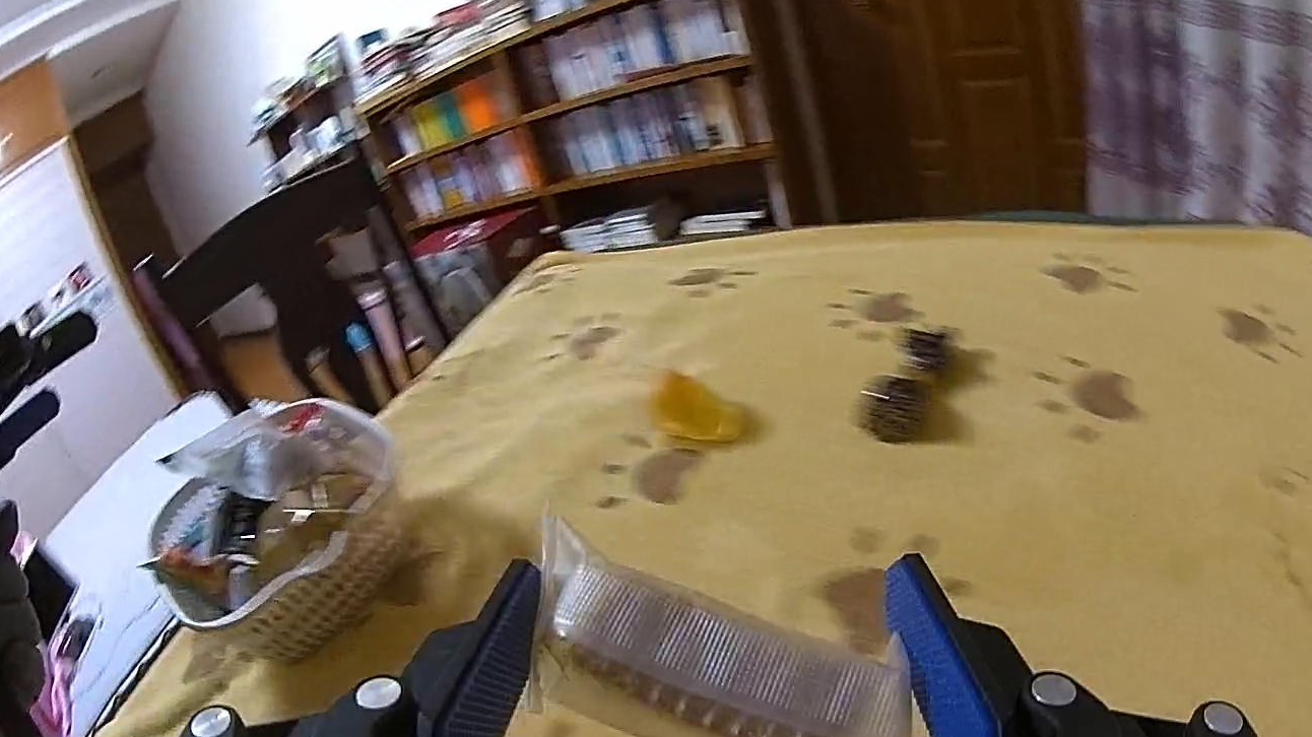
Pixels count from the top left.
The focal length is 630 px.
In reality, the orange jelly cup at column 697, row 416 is 35 mm wide.
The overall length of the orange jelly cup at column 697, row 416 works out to 56 mm.
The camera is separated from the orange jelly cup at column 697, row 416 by 350 mm.
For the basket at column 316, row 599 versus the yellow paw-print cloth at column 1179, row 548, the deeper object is the basket.
